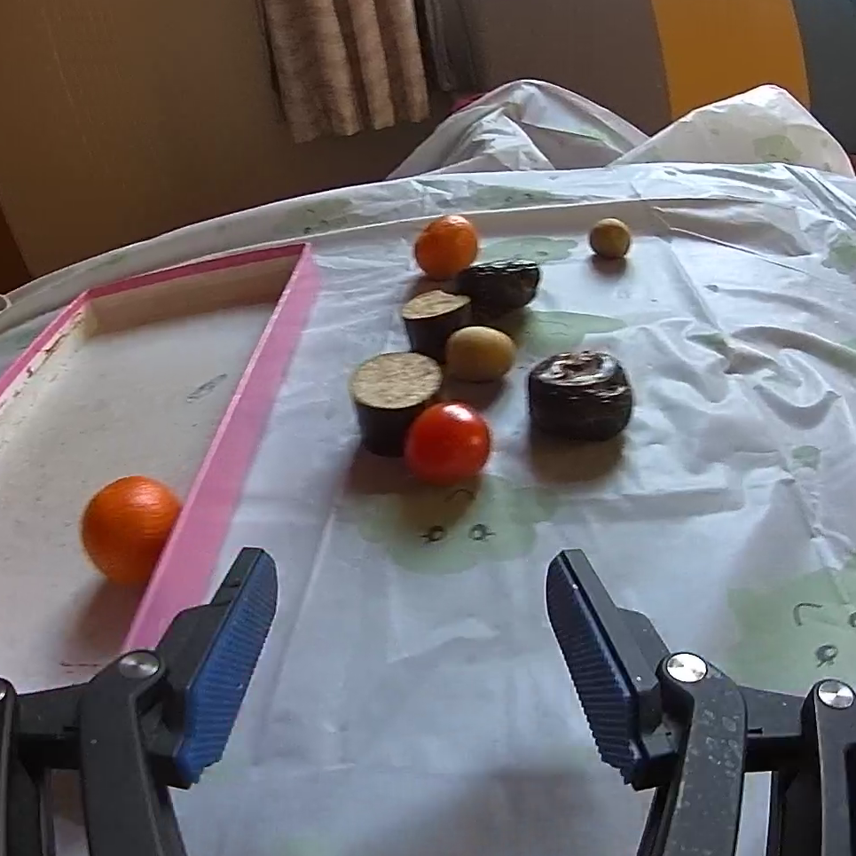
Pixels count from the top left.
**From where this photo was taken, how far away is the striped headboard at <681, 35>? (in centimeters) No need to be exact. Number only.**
80

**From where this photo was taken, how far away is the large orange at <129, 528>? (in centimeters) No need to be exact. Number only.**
16

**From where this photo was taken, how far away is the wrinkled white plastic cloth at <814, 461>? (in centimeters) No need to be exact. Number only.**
16

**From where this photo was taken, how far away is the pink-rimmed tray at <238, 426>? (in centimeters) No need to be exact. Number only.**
21

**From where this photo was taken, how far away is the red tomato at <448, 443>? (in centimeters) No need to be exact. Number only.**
18

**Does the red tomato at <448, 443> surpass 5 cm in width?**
No

